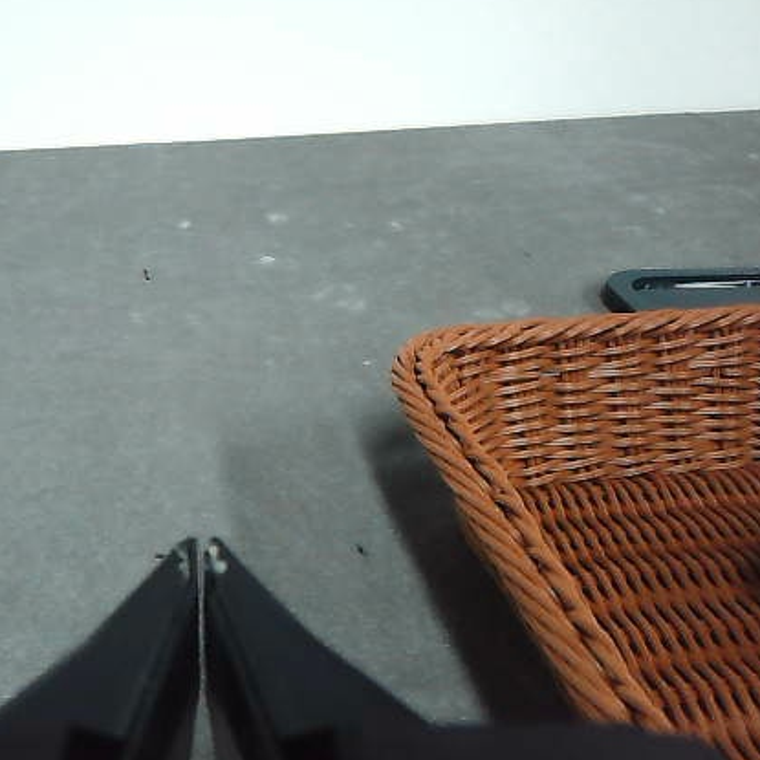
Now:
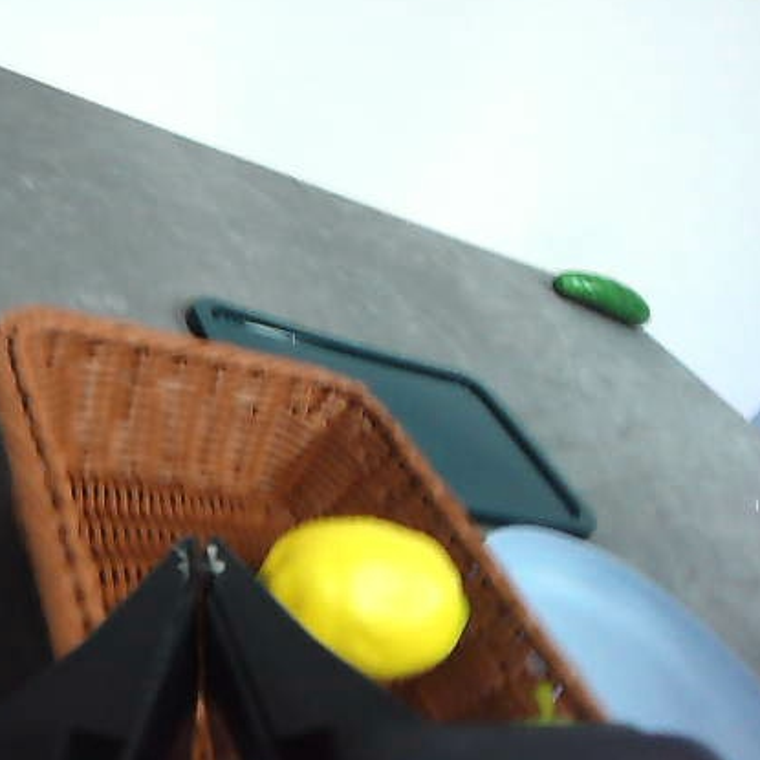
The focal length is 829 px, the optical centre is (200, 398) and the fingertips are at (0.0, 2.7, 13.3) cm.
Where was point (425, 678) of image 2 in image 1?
out of view
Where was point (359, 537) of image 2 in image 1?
out of view
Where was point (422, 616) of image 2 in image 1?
out of view
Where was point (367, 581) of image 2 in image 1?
out of view
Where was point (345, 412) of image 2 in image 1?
out of view
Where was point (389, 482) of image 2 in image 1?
out of view
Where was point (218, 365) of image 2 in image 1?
[659, 336]
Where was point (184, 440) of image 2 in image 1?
[640, 428]
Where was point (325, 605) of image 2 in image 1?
out of view
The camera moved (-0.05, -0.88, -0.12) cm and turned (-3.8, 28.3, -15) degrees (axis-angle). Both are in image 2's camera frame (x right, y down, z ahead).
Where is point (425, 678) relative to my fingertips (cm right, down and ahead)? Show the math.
In image 1: out of view, so can't triangulate
Depth ≈ 33.0 cm
Right of the camera = (x − centre x) × depth ÷ focal length = (425 − 200) × 33.0 ÷ 829 = 9.0 cm
Down from the camera = (y − centre y) × depth ÷ focal length = (678 − 398) × 33.0 ÷ 829 = 11.1 cm
From the fingertips = (right, down, depth) − fingertips = (9.0, 11.1, 33.0) − (0.0, 2.7, 13.3) = (9.0, 8.4, 19.7) cm
Would closing now pinch that exact spot? no
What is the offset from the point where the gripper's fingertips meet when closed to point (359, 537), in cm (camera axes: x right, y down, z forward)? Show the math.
In image 1: out of view, so can't triangulate
Depth ≈ 29.3 cm
Right of the camera = (x − centre x) × depth ÷ focal length = (359 − 200) × 29.3 ÷ 829 = 5.6 cm
Down from the camera = (y − centre y) × depth ÷ focal length = (537 − 398) × 29.3 ÷ 829 = 4.9 cm
From the fingertips = (right, down, depth) − fingertips = (5.6, 4.9, 29.3) − (0.0, 2.7, 13.3) = (5.6, 2.2, 16.0) cm
Would closing now pinch that exact spot? no
